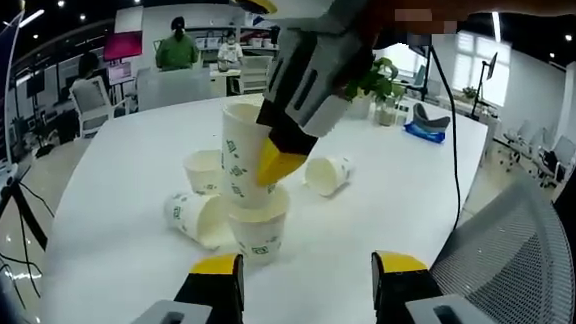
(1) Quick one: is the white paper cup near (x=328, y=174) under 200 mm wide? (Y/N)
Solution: Y
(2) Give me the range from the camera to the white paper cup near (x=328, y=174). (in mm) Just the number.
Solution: 376
